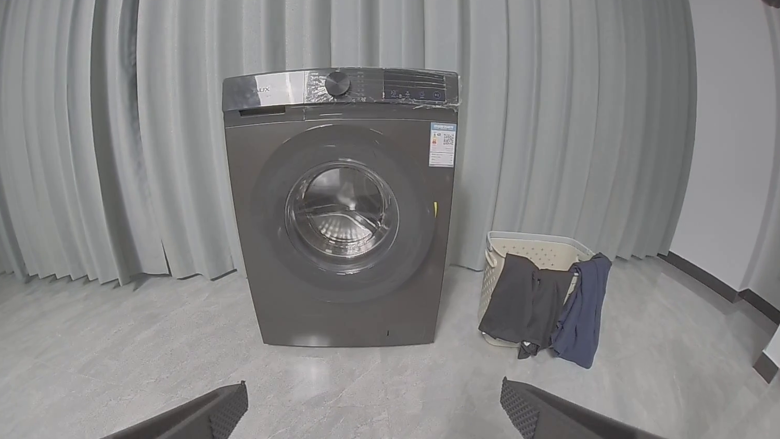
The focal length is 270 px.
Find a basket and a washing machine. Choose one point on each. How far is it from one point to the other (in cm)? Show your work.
Basket: pixel (551, 252), depth: about 93.0 cm
Washing machine: pixel (339, 158), depth: about 61.9 cm
Difference across the image: about 81.1 cm
Depth difference = 93.0 - 61.9 = 31.1 cm
Straight-line distance = sqrt(difference across the image^2 + depth difference^2) = sqrt(81.1^2 + 31.1^2) = 86.9 cm
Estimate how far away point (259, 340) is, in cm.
91.7
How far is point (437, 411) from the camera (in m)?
0.657
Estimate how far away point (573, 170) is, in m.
1.208
